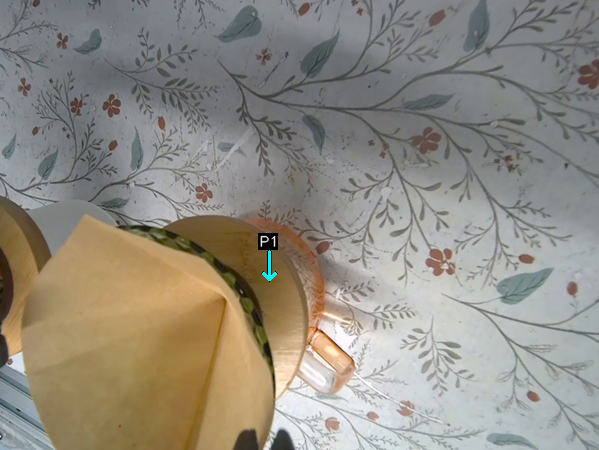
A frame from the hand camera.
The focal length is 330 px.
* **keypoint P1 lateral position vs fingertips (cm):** right 0.4
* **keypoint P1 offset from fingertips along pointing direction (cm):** 7.2
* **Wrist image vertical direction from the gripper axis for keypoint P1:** up
